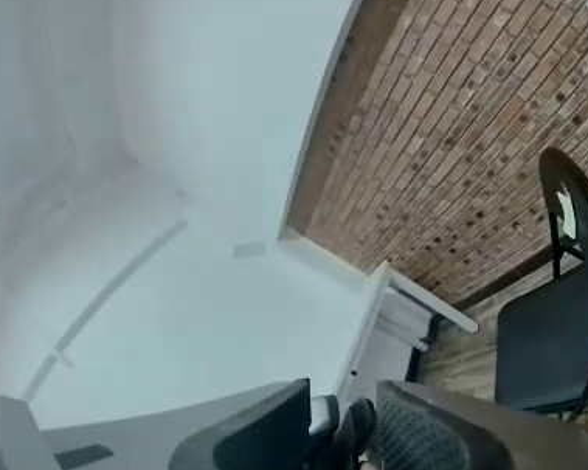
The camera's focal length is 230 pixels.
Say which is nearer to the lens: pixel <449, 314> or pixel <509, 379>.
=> pixel <509, 379>
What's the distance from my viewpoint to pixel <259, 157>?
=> 123.0 centimetres
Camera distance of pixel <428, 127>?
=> 82.3 centimetres
